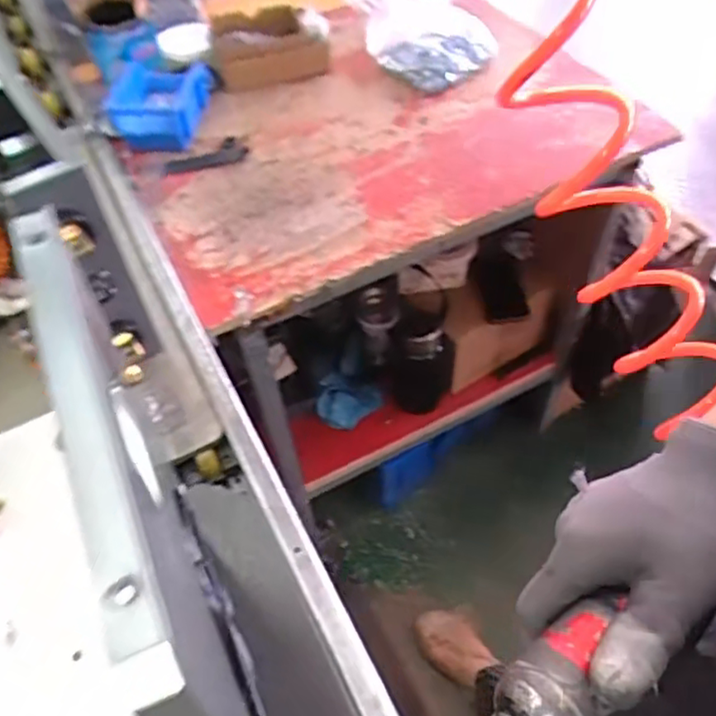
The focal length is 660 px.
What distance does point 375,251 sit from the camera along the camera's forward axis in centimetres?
81.5

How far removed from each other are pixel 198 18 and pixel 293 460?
0.78 metres

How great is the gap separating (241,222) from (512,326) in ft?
1.90

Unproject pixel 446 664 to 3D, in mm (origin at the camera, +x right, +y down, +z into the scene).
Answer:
(157, 547, 1174)

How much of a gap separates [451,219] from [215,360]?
0.37 m

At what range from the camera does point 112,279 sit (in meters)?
0.60

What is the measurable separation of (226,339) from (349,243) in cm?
19.0

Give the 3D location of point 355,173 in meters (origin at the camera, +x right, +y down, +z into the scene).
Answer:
(-0.003, -0.259, 0.923)

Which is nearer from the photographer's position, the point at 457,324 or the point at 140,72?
the point at 140,72

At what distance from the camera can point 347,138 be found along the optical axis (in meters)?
0.95

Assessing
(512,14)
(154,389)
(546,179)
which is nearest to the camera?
(154,389)

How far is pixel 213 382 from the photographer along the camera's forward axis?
0.67 metres

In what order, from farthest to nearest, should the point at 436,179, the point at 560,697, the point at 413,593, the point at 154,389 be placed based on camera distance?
the point at 413,593, the point at 436,179, the point at 154,389, the point at 560,697

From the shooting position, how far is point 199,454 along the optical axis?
63.7cm

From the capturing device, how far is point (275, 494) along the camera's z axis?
0.59 meters

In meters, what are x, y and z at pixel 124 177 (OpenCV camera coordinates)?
(-0.313, -0.242, 0.881)

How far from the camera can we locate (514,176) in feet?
3.26

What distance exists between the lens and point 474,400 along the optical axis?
50.93 inches

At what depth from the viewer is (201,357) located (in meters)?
0.69

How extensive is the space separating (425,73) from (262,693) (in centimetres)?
89.8

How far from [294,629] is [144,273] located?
454 mm

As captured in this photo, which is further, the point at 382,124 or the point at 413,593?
the point at 413,593

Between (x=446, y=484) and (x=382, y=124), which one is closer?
(x=382, y=124)
